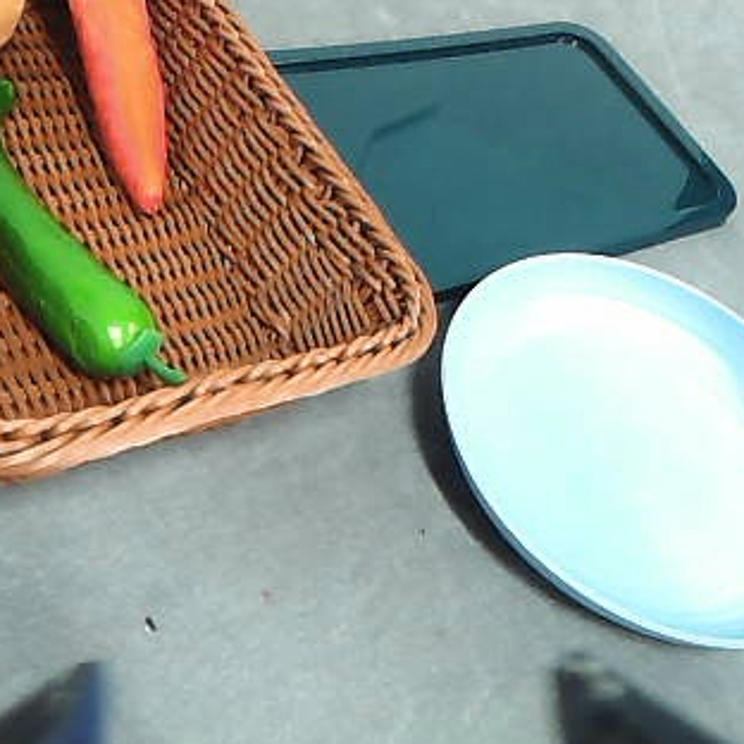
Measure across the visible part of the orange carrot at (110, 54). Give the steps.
Actual size ≈ 3.0 cm
Edges: (85, 61), (157, 43)
Size in the image = √((157 − 85)² + (61 − 43)²) = 74 px
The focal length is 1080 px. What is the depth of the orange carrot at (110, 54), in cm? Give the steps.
Distance from the camera = focal length × actual size ÷ size in the image = 1080 × 3.0 ÷ 74 = 43.8 cm
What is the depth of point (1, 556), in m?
0.355
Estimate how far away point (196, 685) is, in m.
0.354
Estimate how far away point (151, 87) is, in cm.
44.3
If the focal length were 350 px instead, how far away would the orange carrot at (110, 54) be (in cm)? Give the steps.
Distance from the camera = focal length × actual size ÷ size in the image = 350 × 3.0 ÷ 74 = 14.2 cm
